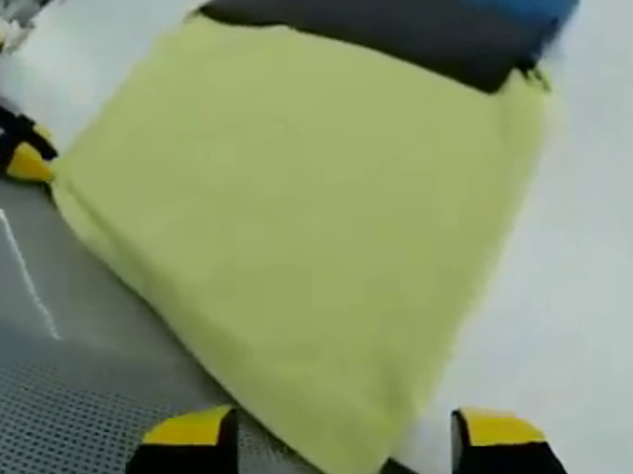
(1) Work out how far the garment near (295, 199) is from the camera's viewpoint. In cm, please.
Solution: 18.4 cm
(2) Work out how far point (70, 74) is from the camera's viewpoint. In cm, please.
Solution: 41.0 cm
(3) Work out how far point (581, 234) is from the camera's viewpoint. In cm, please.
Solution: 14.0 cm
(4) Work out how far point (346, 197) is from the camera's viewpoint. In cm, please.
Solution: 17.6 cm
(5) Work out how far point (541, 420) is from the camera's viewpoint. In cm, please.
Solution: 11.4 cm
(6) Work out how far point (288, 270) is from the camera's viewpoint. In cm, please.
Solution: 16.7 cm
